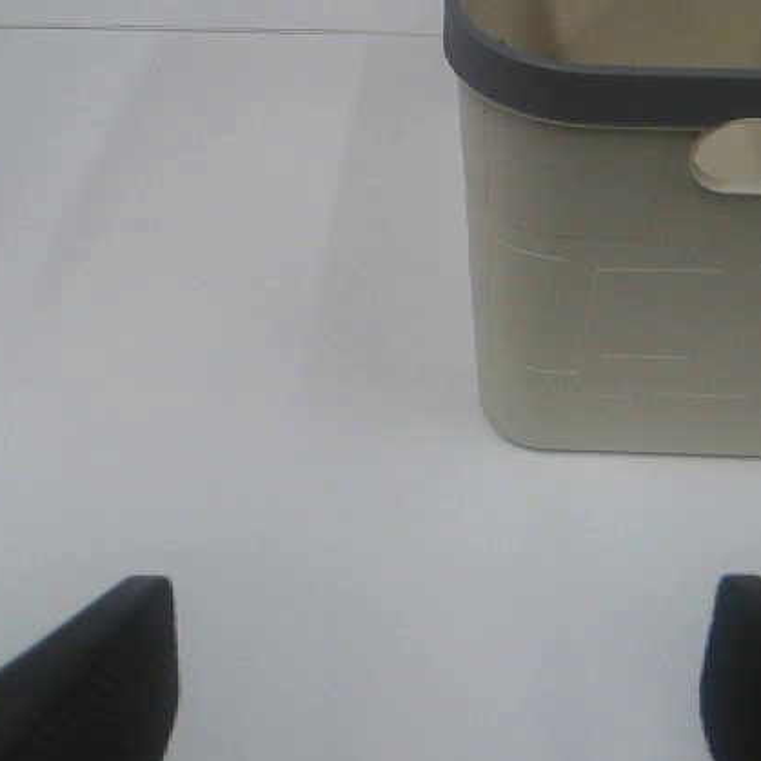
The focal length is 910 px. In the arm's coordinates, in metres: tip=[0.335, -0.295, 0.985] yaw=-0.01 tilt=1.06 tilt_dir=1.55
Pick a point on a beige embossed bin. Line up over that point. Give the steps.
Beige embossed bin: pixel (676, 327)
Spot straight below the gripper: below the image
Error right in the image: about 0.099 m
Error up in the image: about 0.196 m
Image right, in the arm's axes = (cos(yaw), sin(yaw)) = (cos(-0.01), sin(-0.01)) = (1.000, -0.010)
Image up, in the arm's axes = (-sin(yaw), cos(yaw)) = (0.010, 1.000)
Move = error right * image right + error up * image up = 0.099 * (1.000, -0.010) + 0.196 * (0.010, 1.000) = (0.101, 0.195) m
Target = tip + move = (0.335, -0.295) + (0.101, 0.195) = (0.436, -0.100) m
Length of the move = sqrt(0.101^2 + 0.195^2) = 0.220 m
Lined up already (within 0.02 m)? 0.220 >= 0.02, so no
